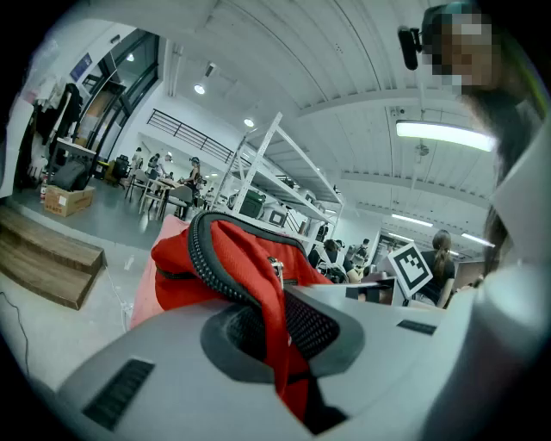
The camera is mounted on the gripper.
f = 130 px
1. Quick one: depth of point (212, 236)? Give it in meters. Just the number.
0.10
2. Which one is farther, camera-wise: point (238, 268) or point (269, 133)?
point (269, 133)
3. Estimate how far from the lens point (341, 174) is. Give it in meters. Just the number.
2.98
4. From where the camera sits, does point (160, 189) lie nearer than point (257, 215)?
Nope
5. What depth does the camera see point (312, 158) at? Give it in meters. Just the number.
2.84
6. Find the real distance, not the image one, between point (269, 133) and point (312, 158). Give it in meters. Just the number.
2.24
